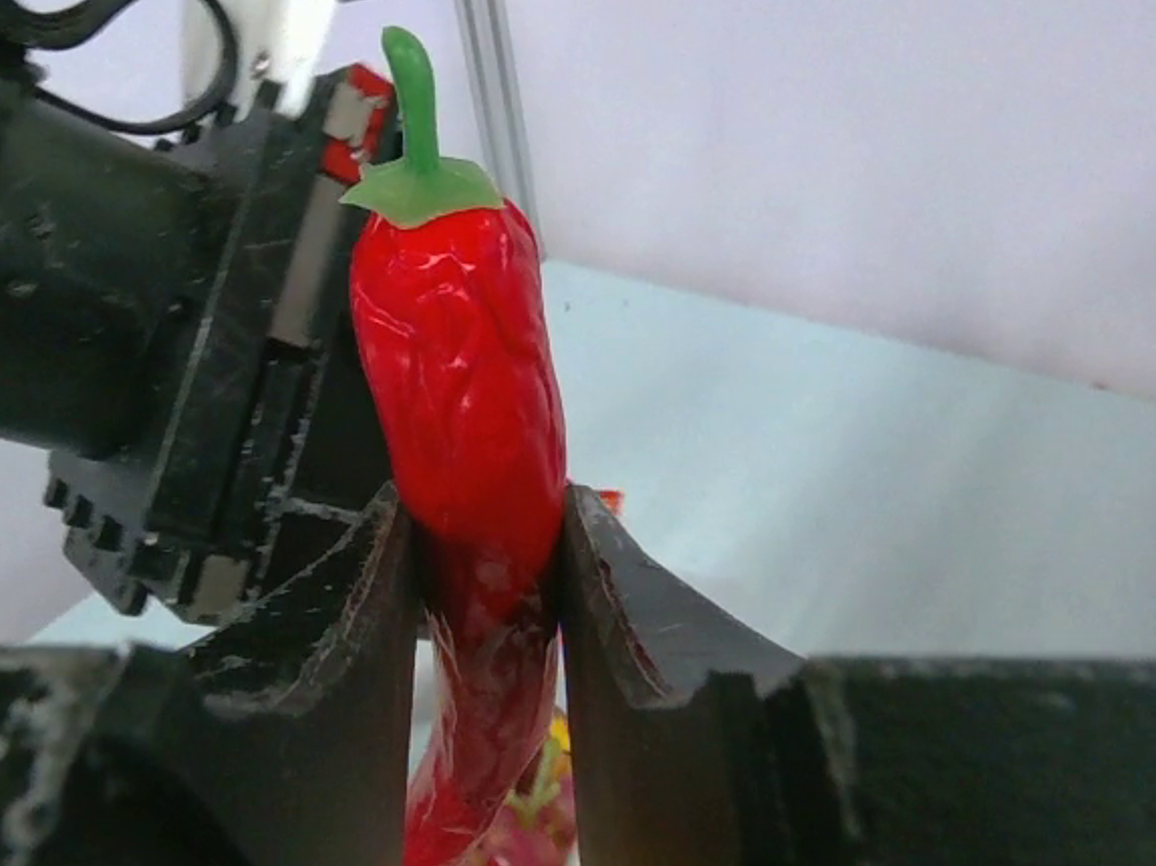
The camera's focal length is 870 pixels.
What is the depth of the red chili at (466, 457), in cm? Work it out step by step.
Physical span: about 2.4 cm
Opposite edges: (391, 464), (565, 448)
Span in pixels = sqrt((565 - 391)^2 + (464 - 448)^2) = 175 px
Depth = focal length * physical span / span in pixels = 870 * 2.4 / 175 = 11.9 cm
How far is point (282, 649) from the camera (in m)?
0.08
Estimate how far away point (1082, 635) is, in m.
0.44
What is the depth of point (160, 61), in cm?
58.1
